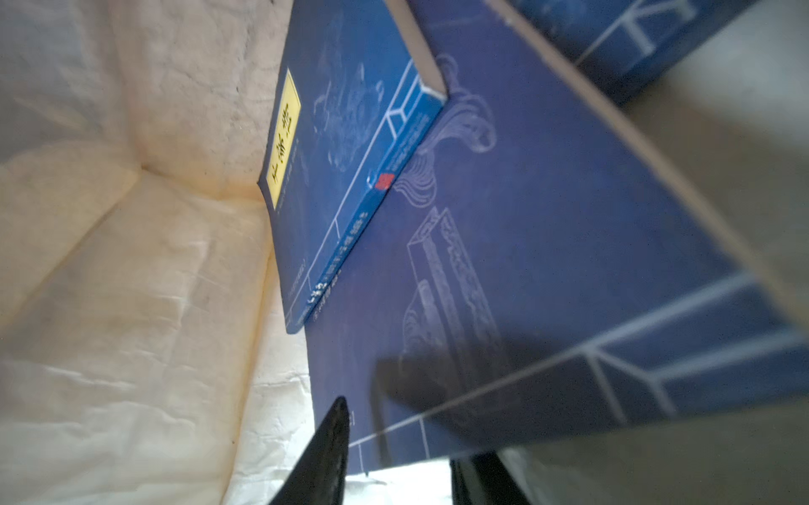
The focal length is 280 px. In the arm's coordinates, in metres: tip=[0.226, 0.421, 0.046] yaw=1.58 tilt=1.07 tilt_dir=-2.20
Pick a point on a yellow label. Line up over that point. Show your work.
Yellow label: at (290, 100)
Going straight down, the gripper lands at: (404, 411)
Error right in the picture ≈ -0.090 m
Error up in the picture ≈ 0.141 m
Picture right, in the arm's axes = (cos(yaw), sin(yaw)) = (cos(1.58), sin(1.58)) = (-0.009, 1.000)
Picture up, in the arm's axes = (-sin(yaw), cos(yaw)) = (-1.000, -0.009)
Move = error right * picture right + error up * picture up = -0.090 * (-0.009, 1.000) + 0.141 * (-1.000, -0.009) = (-0.140, -0.091) m
Goal = tip + move = (0.226, 0.421) + (-0.140, -0.091) = (0.086, 0.330) m
Length of the move = sqrt((-0.140)^2 + (-0.091)^2) = 0.167 m
Lined up before the move (within 0.02 m)? 0.167 >= 0.02, so no
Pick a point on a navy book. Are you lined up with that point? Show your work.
Navy book: at (501, 256)
Going straight down, the gripper lands at: (404, 411)
Error right in the picture ≈ 0.042 m
Error up in the picture ≈ 0.047 m
Picture right, in the arm's axes = (cos(yaw), sin(yaw)) = (cos(1.58), sin(1.58)) = (-0.009, 1.000)
Picture up, in the arm's axes = (-sin(yaw), cos(yaw)) = (-1.000, -0.009)
Move = error right * picture right + error up * picture up = 0.042 * (-0.009, 1.000) + 0.047 * (-1.000, -0.009) = (-0.047, 0.042) m
Goal = tip + move = (0.226, 0.421) + (-0.047, 0.042) = (0.179, 0.463) m
Length of the move = sqrt((-0.047)^2 + 0.042^2) = 0.063 m
Lined up (within 0.02 m)? 0.063 >= 0.02, so no
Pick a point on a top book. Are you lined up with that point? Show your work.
Top book: at (360, 91)
Going straight down, the gripper lands at: (404, 411)
Error right in the picture ≈ -0.004 m
Error up in the picture ≈ 0.102 m
Picture right, in the arm's axes = (cos(yaw), sin(yaw)) = (cos(1.58), sin(1.58)) = (-0.009, 1.000)
Picture up, in the arm's axes = (-sin(yaw), cos(yaw)) = (-1.000, -0.009)
Move = error right * picture right + error up * picture up = -0.004 * (-0.009, 1.000) + 0.102 * (-1.000, -0.009) = (-0.102, -0.005) m
Goal = tip + move = (0.226, 0.421) + (-0.102, -0.005) = (0.124, 0.416) m
Length of the move = sqrt((-0.102)^2 + (-0.005)^2) = 0.102 m
Lined up (within 0.02 m)? 0.102 >= 0.02, so no
